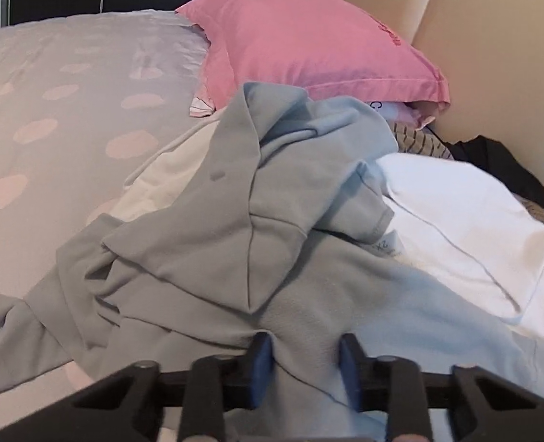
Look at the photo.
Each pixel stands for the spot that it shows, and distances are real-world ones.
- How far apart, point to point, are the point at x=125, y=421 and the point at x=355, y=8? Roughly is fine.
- 0.86 meters.
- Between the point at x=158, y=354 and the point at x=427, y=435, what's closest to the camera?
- The point at x=427, y=435.
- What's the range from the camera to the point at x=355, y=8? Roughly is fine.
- 0.70 meters.
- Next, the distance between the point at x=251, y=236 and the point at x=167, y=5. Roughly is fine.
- 2.41 meters.
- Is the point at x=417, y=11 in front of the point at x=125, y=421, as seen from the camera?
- No.
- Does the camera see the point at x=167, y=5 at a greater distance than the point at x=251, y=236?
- Yes.
